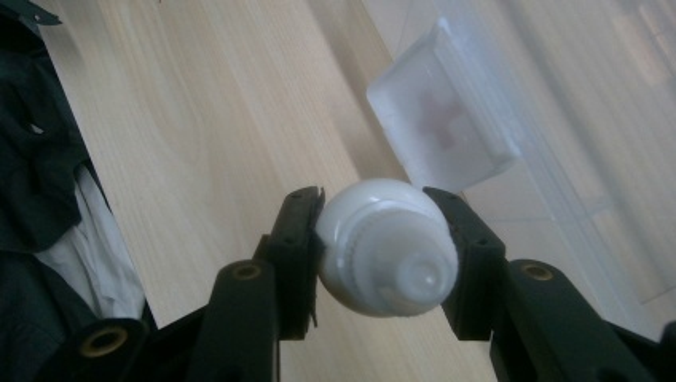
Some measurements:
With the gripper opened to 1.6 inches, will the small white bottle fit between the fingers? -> Yes.
